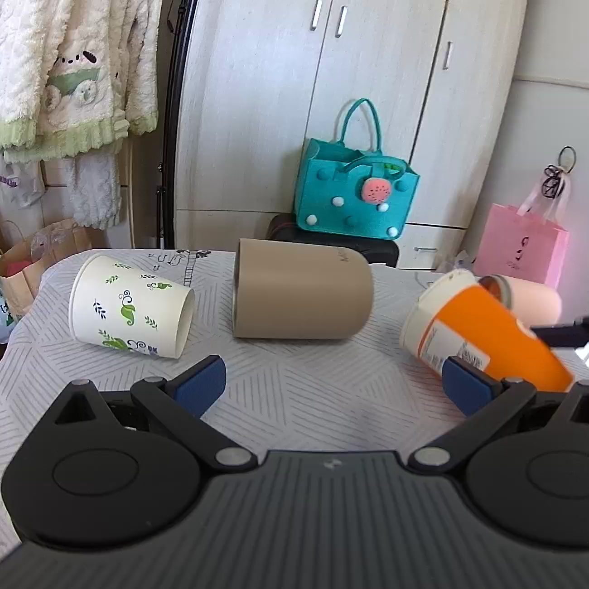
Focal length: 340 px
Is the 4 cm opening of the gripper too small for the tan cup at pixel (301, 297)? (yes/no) Yes.
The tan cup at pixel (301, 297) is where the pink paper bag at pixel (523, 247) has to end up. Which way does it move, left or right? Left.
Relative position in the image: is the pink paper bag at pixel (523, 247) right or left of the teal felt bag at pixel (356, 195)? Right.
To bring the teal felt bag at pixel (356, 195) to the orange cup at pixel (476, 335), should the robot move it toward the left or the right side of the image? Right.
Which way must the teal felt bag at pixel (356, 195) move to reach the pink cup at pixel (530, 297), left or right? Right.
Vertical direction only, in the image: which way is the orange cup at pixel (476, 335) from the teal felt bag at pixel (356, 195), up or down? Down.
